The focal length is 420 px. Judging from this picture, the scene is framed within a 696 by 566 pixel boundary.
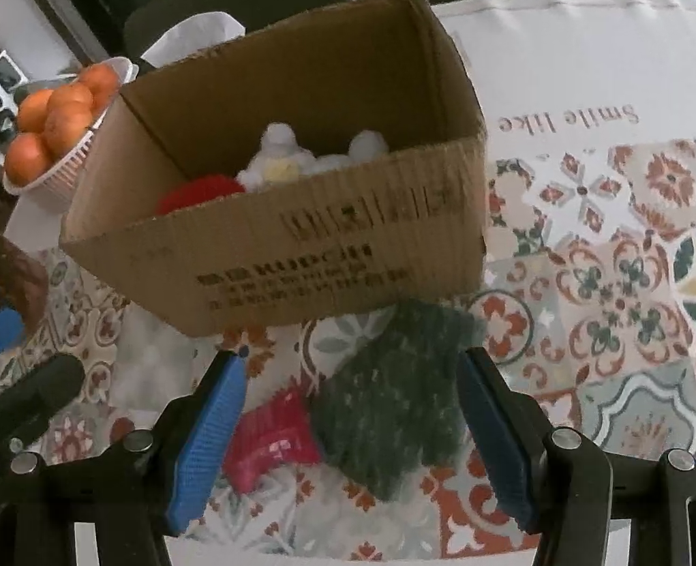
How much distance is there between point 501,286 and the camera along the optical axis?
28.0cm

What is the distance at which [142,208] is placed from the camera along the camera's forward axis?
0.287m

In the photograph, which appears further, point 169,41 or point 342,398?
point 169,41

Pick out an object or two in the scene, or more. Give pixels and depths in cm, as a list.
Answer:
- red packet (272, 436): 25.2 cm
- open cardboard box (316, 256): 21.9 cm
- white plush toy (296, 160): 28.3 cm
- vase (0, 285): 35.1 cm

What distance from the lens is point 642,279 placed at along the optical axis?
0.249 meters

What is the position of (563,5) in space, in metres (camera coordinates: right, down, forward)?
(0.282, -0.353, 0.403)

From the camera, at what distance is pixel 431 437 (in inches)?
8.68

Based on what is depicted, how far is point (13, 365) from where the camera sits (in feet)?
1.253

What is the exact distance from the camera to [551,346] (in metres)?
0.253

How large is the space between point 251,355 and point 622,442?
0.268m

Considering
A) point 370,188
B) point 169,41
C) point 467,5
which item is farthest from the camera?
point 467,5

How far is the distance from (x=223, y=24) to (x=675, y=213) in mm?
469

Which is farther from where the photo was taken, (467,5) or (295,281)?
(467,5)

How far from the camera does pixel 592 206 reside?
0.285 meters

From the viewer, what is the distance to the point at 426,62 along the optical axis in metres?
0.259

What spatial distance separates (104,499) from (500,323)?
0.256 m

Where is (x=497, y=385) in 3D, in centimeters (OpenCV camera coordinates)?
(3.6, 2.5, 9.5)

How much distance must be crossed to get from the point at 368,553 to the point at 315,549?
3.5 centimetres
